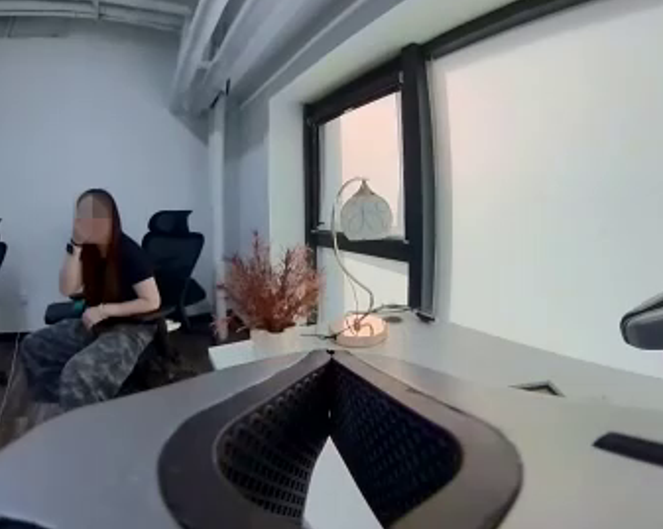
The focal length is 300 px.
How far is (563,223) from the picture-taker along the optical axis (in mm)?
827

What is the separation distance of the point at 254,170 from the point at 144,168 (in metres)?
1.093

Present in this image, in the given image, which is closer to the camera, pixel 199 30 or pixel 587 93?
pixel 587 93

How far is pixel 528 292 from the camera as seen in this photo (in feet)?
3.166

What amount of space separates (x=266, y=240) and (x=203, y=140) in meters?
1.360

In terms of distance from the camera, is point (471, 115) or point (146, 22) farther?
point (146, 22)

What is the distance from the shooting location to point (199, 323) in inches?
101.76

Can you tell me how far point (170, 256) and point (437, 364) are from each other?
1.604 meters

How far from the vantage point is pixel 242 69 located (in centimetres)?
167.6

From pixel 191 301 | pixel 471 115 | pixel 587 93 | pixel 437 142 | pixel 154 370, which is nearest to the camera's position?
pixel 587 93

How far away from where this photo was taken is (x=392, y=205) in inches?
56.61

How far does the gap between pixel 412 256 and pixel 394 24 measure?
93.3 centimetres

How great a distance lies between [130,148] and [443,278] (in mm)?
2517

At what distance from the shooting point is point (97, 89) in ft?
5.876

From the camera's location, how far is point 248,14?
1015mm

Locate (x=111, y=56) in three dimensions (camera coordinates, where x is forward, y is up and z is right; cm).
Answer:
(177.5, 168.5, -190.1)

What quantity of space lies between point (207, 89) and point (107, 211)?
3.998 ft

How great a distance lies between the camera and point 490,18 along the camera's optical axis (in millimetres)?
760

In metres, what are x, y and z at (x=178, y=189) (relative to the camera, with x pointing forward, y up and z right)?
(2.388, 0.623, -1.358)

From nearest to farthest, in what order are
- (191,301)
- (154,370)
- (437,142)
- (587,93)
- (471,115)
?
(587,93) → (471,115) → (437,142) → (154,370) → (191,301)

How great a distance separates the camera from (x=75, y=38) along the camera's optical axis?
61.24 inches

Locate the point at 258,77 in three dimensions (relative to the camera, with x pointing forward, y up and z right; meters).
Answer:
(1.687, 1.224, -0.490)

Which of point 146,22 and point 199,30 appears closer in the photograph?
point 199,30
